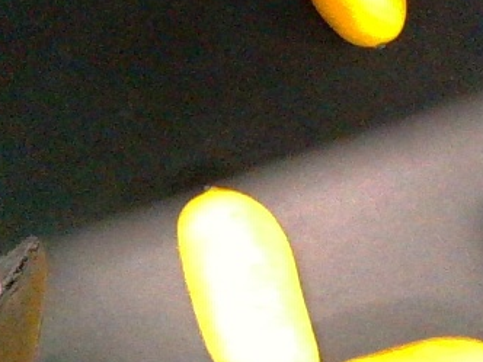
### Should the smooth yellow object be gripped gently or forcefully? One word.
Gently

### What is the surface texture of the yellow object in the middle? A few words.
Smooth, with a bright glare

### Is the separation between the mango located at (246, 290) and the tool tip below 10 inches? True or false?
true

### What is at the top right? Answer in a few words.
A rounded yellow-orange object, partly cut off

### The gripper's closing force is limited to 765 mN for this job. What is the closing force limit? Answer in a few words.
765 mN

